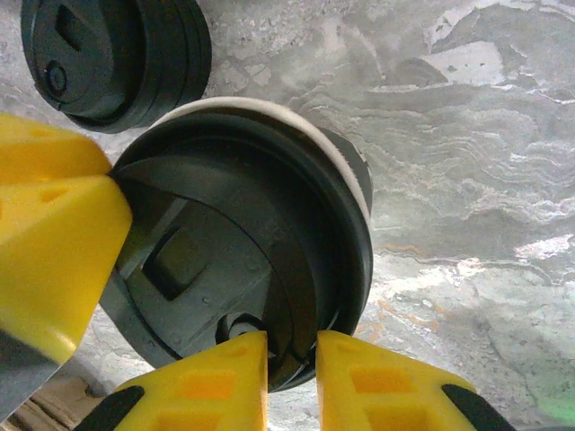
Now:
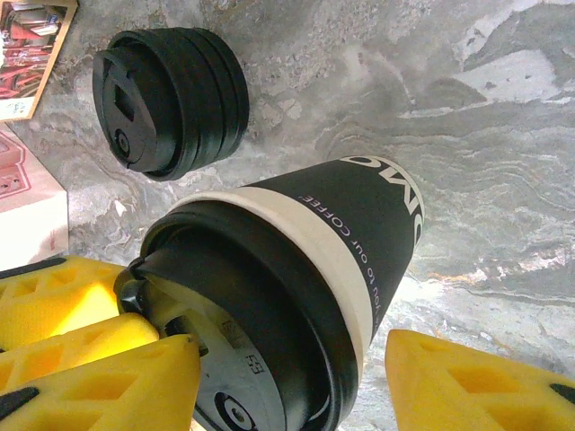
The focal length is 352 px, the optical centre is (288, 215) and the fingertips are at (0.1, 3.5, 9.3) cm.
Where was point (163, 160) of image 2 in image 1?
[109, 105]
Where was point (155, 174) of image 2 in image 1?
[91, 124]
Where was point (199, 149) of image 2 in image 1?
[155, 100]
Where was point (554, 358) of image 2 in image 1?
[483, 318]
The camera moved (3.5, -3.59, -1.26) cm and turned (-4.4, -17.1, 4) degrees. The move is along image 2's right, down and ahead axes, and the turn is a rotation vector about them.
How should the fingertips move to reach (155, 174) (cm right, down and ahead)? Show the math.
Match in image 1: (91, 124)
Lens distortion: small
With the camera's turn undone = (91, 124) rotated by (4.4, 17.1, -4) degrees = (204, 116)
Shift in y = 116 − 174 = -58 px
Pixels from centre = 116 − 215 = -99 px
Depth = (focal length × move down − pixels from centre × move ahead) / shift = (352 × (-3.59) − (-99) × (-1.26)) / (-58) = (-1263.68 − 124.74) / (-58) = -1388.42 / (-58) = 23.9 cm
Right of the camera = (x − centre x) × depth / focal length = (155 − 288) × 23.9 / 352 = -9.0 cm
Down from the camera = (y − centre y) × depth / focal length = (174 − 215) × 23.9 / 352 = -2.8 cm
Offset = (right, down, depth) − fingertips = (-9.0, -2.8, 23.9) − (0.1, 3.5, 9.3) = (-9.1, -6.3, 14.6) cm
Would the fingertips close on that exact spot? no
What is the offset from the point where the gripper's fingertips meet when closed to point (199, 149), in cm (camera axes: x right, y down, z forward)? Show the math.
Match in image 1: (155, 100)
Lens distortion: small
With the camera's turn undone = (155, 100) rotated by (4.4, 17.1, -4) degrees = (256, 84)
Shift in y = 84 − 149 = -65 px
Pixels from centre = 84 − 215 = -131 px
Depth = (focal length × move down − pixels from centre × move ahead) / shift = (352 × (-3.59) − (-131) × (-1.26)) / (-65) = (-1263.68 − 165.06) / (-65) = -1428.74 / (-65) = 22.0 cm
Right of the camera = (x − centre x) × depth / focal length = (199 − 288) × 22.0 / 352 = -5.6 cm
Down from the camera = (y − centre y) × depth / focal length = (149 − 215) × 22.0 / 352 = -4.1 cm
Offset = (right, down, depth) − fingertips = (-5.6, -4.1, 22.0) − (0.1, 3.5, 9.3) = (-5.7, -7.6, 12.7) cm
Would the fingertips close on that exact spot? no
